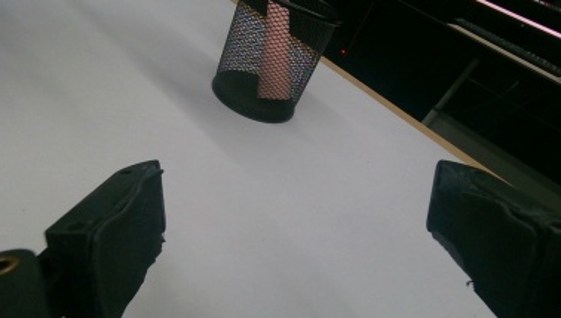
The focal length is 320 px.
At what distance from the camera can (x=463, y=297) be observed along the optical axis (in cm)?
21.1

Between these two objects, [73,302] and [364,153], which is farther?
[364,153]

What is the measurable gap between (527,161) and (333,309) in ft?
5.651

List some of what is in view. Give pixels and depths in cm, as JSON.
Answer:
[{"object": "cup", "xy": [270, 58], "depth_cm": 25.1}]

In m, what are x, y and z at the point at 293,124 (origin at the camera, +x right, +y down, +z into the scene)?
(0.011, -0.033, 0.303)

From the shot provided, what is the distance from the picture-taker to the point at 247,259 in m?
0.170

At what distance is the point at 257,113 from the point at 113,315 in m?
0.228

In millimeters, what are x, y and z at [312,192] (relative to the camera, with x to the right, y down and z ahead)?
(23, 24, 235)

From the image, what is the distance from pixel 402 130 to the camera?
0.402m

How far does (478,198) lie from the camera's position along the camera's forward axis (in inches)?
2.93

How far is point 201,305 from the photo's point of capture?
0.142m

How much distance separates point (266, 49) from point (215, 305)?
0.598ft

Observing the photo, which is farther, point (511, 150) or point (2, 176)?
point (511, 150)

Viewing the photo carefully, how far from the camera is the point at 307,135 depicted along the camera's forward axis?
0.974 feet

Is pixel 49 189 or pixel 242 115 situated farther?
pixel 242 115

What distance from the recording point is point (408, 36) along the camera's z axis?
1.601m

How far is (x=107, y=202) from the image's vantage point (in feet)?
0.214

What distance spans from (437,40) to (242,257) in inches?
64.46
